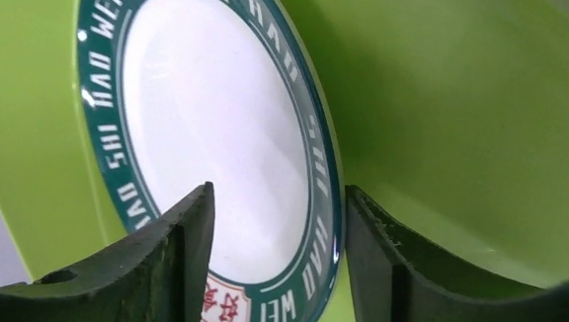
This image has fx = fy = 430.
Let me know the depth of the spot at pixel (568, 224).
Approximately 11.2 cm
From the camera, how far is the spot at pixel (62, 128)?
Approximately 29.0 cm
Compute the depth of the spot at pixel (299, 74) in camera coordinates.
Approximately 13.0 cm
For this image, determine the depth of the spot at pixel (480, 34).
Approximately 11.1 cm
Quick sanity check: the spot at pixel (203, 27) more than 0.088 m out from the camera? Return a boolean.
True
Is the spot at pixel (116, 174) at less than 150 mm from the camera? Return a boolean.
False
